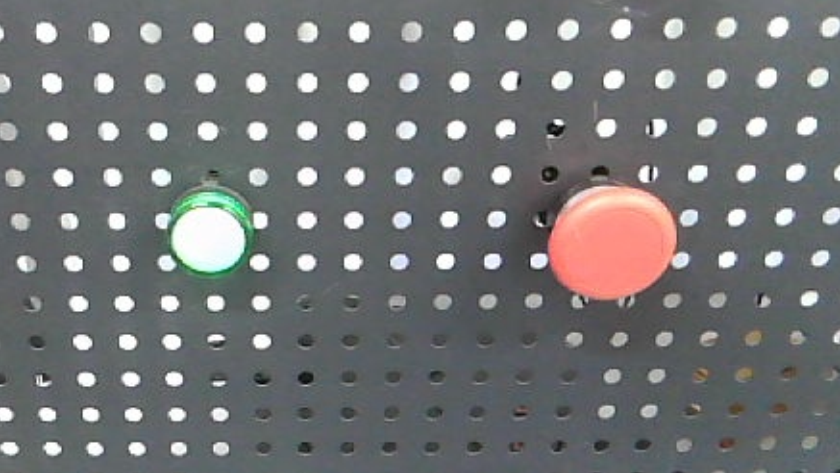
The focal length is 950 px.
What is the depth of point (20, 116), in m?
0.297
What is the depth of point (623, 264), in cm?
29.7
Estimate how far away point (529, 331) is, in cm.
33.2
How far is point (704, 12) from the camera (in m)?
0.286
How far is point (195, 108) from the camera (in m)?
0.297
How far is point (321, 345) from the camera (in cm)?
33.6
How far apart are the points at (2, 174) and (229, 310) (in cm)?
8.8
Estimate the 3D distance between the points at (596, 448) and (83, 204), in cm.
21.1
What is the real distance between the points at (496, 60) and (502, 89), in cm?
0.9
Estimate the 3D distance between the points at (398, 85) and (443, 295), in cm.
7.6
